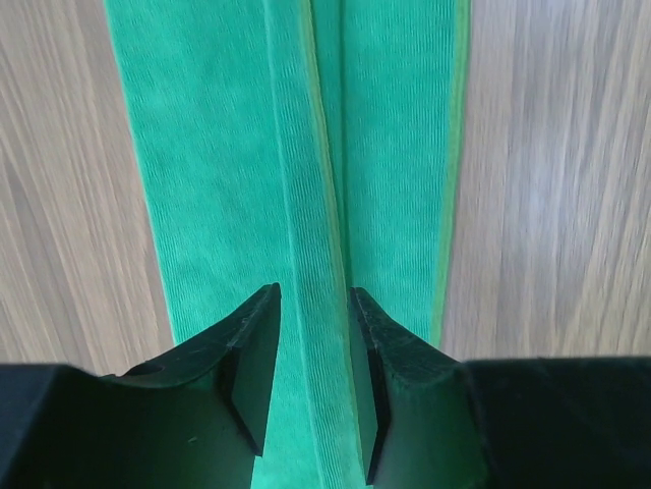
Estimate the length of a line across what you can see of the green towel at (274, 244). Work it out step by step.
True size ≈ 14.6 cm
Edge pixels: (156, 244), (449, 244)
Size in the image = 449 − 156 = 293 px
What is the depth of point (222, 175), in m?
0.184
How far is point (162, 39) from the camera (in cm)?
16.7
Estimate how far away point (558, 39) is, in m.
0.144
